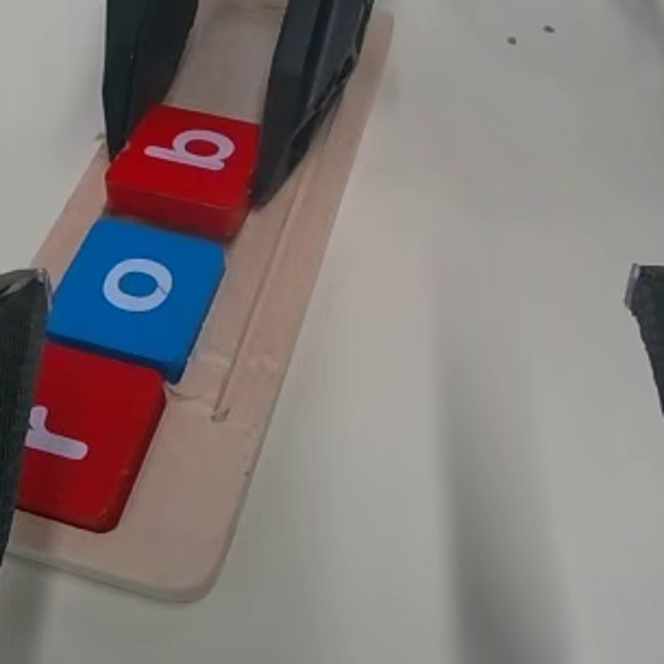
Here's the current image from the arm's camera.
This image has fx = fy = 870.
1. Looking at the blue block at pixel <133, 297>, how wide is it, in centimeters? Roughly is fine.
Maybe 3 cm.
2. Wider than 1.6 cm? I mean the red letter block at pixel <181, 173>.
yes
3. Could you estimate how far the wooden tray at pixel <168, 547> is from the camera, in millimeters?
Around 147 mm.
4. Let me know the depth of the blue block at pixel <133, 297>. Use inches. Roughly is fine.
It's roughly 7 in from the lens.
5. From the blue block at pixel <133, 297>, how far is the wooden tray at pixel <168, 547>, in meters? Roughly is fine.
Just about 0.05 m.
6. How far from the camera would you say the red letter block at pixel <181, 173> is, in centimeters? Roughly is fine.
I'd estimate 19 cm.
